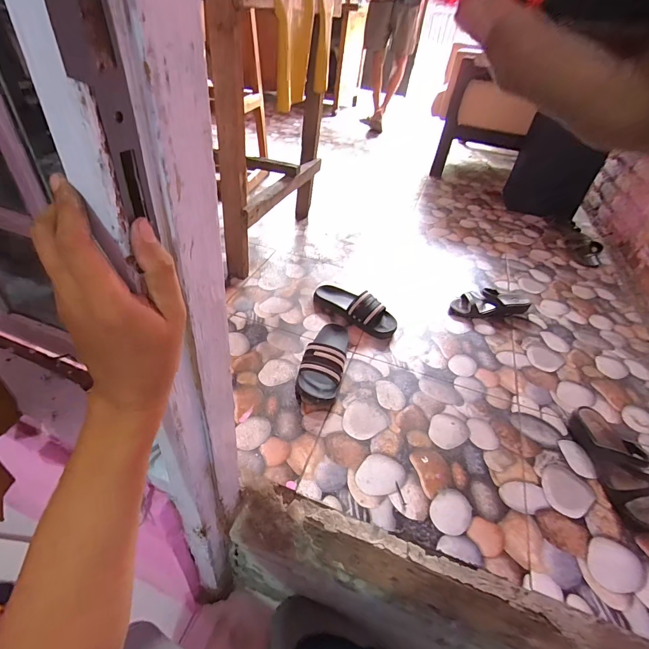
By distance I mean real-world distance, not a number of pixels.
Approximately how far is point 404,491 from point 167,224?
2.016ft

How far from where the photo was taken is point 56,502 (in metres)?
0.248

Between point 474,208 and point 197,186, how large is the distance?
5.892ft

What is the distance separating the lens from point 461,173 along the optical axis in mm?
2326

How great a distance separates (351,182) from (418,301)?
4.078ft

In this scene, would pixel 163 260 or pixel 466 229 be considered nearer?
pixel 163 260

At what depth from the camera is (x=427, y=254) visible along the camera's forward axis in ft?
4.622

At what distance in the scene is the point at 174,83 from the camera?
222 millimetres

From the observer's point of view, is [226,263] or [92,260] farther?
[226,263]

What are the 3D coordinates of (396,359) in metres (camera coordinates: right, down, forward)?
(0.182, 0.092, 0.941)

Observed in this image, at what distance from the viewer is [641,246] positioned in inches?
53.62

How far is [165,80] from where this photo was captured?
216 mm

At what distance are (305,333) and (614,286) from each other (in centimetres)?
114.9

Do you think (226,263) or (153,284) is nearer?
(153,284)

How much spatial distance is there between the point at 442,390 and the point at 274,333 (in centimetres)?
44.1

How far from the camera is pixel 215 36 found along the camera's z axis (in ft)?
2.564

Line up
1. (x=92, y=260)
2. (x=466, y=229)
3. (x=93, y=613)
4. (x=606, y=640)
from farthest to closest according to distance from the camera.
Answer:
(x=466, y=229)
(x=606, y=640)
(x=93, y=613)
(x=92, y=260)

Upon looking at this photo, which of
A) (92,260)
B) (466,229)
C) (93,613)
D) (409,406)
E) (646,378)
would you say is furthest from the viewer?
(466,229)

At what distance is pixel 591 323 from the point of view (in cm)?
116.6

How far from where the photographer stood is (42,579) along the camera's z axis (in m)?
0.231

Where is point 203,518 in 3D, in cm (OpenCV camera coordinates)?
(-18.2, 29.1, 52.3)

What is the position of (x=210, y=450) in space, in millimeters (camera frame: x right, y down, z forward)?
(-144, 159, 442)

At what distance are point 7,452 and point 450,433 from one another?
0.784 m
